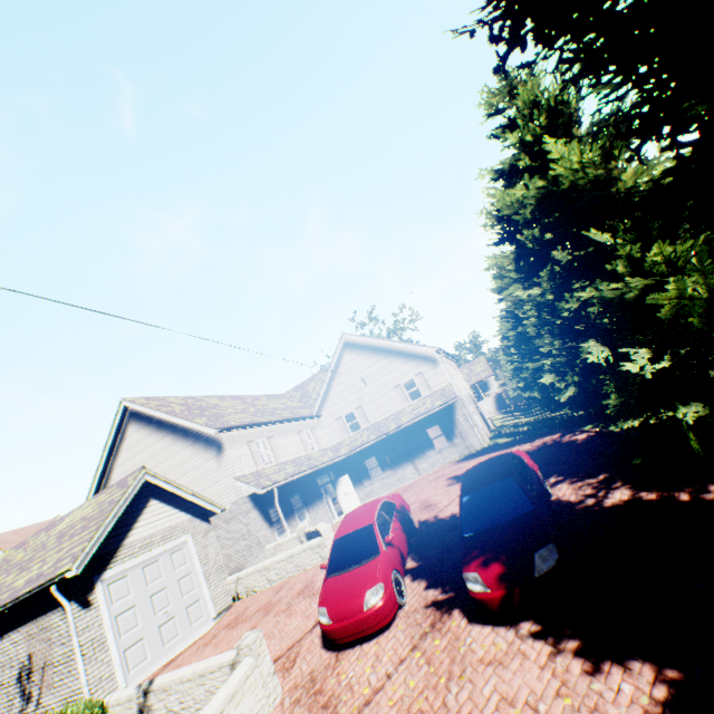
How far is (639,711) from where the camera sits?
400 cm

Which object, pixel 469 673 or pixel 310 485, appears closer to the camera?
pixel 469 673

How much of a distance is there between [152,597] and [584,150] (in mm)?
17307

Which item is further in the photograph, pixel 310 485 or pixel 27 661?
pixel 310 485

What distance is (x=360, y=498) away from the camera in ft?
82.6

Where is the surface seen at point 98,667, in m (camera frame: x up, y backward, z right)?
(-8.30, -9.53, -6.90)

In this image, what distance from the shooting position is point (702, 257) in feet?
9.52

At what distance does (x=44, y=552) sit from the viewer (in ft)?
39.5

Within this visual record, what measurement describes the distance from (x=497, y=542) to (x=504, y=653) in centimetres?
161

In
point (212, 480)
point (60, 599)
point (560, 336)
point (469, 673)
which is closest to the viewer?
point (469, 673)

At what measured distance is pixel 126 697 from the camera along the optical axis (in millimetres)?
8664

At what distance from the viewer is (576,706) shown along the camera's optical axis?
4.38m

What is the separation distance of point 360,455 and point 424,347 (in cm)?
889

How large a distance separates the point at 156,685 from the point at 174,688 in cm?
54

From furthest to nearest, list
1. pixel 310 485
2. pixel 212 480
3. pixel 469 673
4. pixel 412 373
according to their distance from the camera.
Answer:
1. pixel 412 373
2. pixel 310 485
3. pixel 212 480
4. pixel 469 673

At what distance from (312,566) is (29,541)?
38.8ft

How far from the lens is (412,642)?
22.6 feet

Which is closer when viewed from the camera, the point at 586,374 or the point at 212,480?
the point at 586,374

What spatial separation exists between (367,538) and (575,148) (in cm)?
1041

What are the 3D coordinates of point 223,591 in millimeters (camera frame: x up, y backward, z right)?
(-8937, -13586, -5073)

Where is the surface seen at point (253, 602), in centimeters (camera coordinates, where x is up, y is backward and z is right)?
(-868, -1260, -364)

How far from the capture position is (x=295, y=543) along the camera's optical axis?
1584cm

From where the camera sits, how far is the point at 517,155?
910cm
